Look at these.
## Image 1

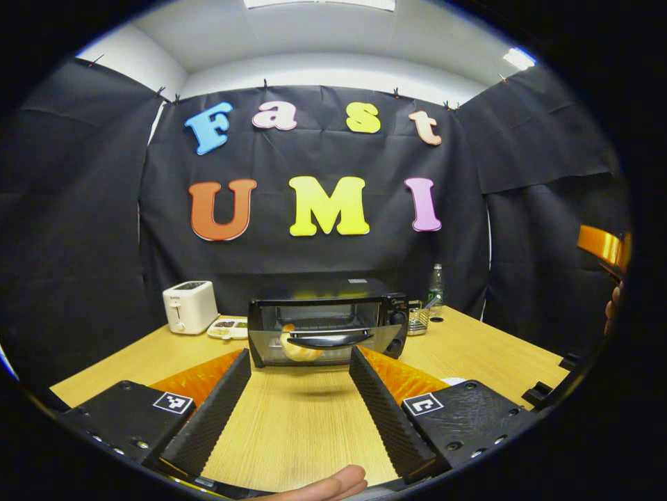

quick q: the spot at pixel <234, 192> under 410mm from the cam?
No.
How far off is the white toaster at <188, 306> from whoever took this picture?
503mm.
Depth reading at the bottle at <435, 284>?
708mm.
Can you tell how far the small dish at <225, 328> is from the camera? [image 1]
574mm.
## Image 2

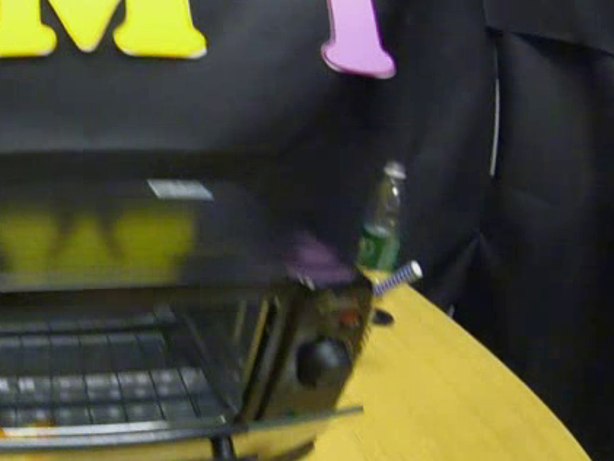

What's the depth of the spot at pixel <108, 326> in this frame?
377mm.
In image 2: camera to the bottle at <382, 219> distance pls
606mm.
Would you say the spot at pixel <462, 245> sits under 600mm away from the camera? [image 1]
No.
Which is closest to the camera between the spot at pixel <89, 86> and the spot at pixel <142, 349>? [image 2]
The spot at pixel <142, 349>.
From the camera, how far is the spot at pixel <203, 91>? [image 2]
650mm.
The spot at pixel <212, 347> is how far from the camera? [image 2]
318mm.
